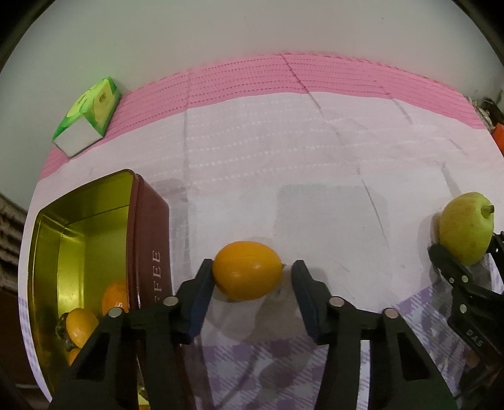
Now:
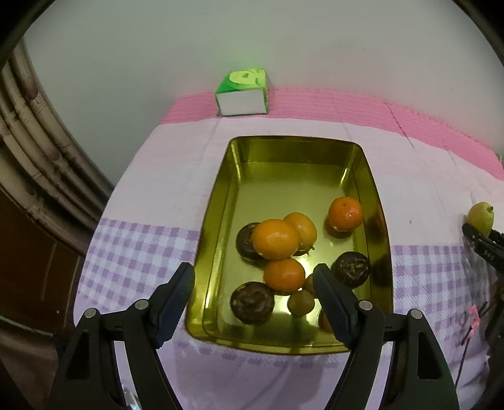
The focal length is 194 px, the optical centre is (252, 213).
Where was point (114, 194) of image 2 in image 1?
[18, 271]
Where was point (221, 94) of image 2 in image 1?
[57, 138]
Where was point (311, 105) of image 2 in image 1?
[156, 101]
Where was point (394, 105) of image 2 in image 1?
[295, 56]
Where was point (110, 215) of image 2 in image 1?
[20, 293]
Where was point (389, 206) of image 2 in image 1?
hidden
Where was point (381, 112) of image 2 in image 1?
[266, 70]
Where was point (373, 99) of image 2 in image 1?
[258, 57]
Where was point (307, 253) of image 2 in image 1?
hidden
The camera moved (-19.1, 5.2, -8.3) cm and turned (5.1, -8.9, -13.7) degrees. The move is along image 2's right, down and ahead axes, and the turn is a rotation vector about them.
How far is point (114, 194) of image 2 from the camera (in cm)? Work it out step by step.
In image 1: (18, 271)
Lens distortion: too large to triangulate
Depth: about 27.9 cm
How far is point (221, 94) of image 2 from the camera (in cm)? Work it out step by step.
In image 1: (57, 138)
Lens distortion: too large to triangulate
Depth: about 30.8 cm
